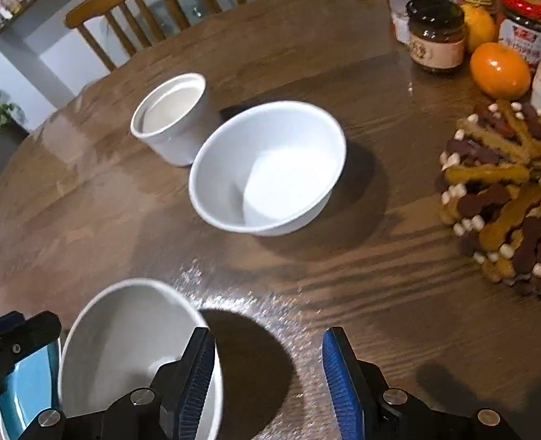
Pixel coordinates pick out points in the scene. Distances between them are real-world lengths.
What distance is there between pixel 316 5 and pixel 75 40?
124.2cm

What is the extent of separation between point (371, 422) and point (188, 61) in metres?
0.51

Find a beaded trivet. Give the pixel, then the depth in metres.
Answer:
(536, 197), 0.163 metres

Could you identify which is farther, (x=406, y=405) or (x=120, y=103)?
(x=120, y=103)

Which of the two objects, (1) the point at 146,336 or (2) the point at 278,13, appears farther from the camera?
(2) the point at 278,13

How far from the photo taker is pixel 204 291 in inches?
9.57

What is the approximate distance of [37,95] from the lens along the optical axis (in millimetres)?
1106

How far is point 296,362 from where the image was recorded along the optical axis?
0.20m

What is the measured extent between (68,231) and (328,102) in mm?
336

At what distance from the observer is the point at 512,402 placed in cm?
13.4

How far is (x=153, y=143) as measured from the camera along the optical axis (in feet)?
0.92

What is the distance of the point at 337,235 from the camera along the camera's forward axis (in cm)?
23.1

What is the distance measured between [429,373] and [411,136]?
0.19 metres

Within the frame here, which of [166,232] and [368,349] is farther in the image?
[166,232]

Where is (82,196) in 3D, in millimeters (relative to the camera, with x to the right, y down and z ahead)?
(-244, -36, 372)

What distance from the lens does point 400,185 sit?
0.769ft

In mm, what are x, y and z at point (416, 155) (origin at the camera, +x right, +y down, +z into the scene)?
(118, -55, 243)

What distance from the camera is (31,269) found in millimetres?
348
